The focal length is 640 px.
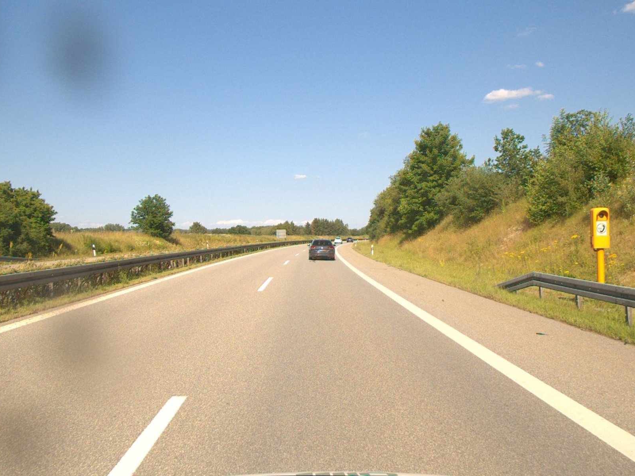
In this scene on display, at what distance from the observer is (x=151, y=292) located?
1729 centimetres

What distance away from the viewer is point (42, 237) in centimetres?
5422

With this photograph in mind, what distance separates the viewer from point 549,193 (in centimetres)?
3121

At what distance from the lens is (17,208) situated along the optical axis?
176 feet

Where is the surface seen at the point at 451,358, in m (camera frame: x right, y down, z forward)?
(1.74, 1.49, 8.34)

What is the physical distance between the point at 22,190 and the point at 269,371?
55.4m

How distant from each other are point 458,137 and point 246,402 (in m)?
62.6

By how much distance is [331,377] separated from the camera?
7.10 meters

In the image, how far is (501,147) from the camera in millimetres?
48611

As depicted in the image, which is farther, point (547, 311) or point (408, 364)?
point (547, 311)

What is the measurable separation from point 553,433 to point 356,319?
697 cm

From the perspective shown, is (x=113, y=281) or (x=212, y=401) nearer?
(x=212, y=401)

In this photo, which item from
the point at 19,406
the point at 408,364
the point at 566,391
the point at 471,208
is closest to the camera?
the point at 19,406

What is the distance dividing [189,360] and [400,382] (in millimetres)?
2697

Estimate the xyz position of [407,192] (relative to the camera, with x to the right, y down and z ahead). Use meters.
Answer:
(9.25, -4.50, 65.98)

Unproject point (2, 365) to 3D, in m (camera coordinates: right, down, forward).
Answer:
(-3.78, 1.46, 7.67)

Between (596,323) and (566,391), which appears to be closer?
(566,391)

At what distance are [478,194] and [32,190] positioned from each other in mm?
38275

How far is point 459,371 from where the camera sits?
751 cm

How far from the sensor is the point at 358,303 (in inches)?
585

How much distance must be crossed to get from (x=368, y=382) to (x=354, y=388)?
301mm

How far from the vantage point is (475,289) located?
61.3 feet

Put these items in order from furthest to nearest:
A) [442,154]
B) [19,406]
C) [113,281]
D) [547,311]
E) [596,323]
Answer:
1. [442,154]
2. [113,281]
3. [547,311]
4. [596,323]
5. [19,406]
